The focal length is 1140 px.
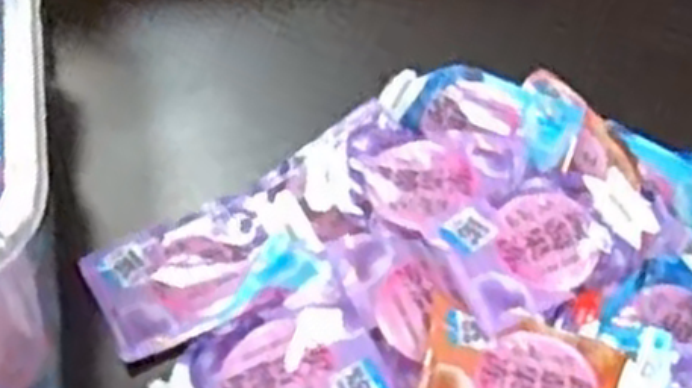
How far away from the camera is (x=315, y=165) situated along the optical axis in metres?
0.42

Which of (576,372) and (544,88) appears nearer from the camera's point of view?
(576,372)

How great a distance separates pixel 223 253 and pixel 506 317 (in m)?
0.10

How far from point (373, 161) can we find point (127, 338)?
4.20 inches

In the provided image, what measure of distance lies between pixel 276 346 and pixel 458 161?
96mm

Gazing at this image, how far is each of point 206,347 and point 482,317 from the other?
94mm

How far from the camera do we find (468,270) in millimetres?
386

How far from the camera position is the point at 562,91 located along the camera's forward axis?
44.2 centimetres

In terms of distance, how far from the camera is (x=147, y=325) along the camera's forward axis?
0.40 m

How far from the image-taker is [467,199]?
403mm

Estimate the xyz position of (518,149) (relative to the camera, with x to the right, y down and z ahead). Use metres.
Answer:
(0.064, -0.017, 0.419)

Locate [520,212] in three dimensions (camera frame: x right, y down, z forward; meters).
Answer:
(0.061, 0.007, 0.398)

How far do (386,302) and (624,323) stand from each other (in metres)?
0.08

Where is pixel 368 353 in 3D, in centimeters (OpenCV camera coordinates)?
(0.8, 5.3, 37.5)

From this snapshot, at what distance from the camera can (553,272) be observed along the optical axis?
1.283 feet

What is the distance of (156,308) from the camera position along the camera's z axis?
1.305ft

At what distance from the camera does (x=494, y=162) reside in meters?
0.41

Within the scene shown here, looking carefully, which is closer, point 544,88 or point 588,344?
point 588,344

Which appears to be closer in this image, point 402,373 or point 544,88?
point 402,373

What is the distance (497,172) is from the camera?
0.41 metres

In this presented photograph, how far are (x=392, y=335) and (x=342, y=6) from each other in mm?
242
